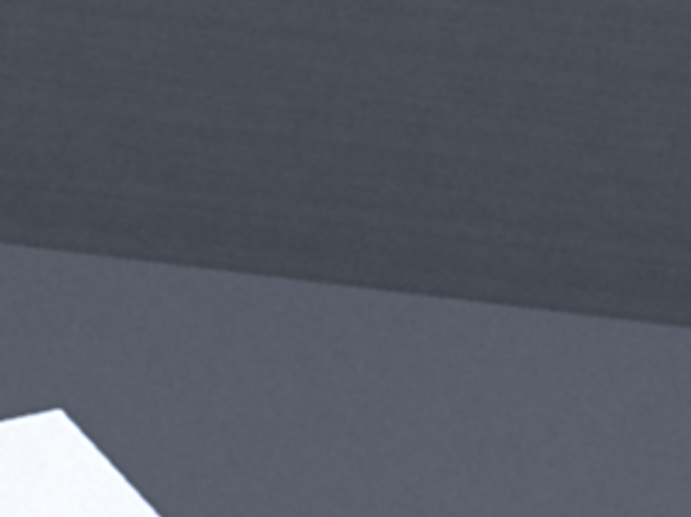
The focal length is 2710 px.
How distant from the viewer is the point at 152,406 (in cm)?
47.7

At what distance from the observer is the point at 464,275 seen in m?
0.488

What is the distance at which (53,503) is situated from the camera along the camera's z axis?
317mm

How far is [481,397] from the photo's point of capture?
18.90 inches
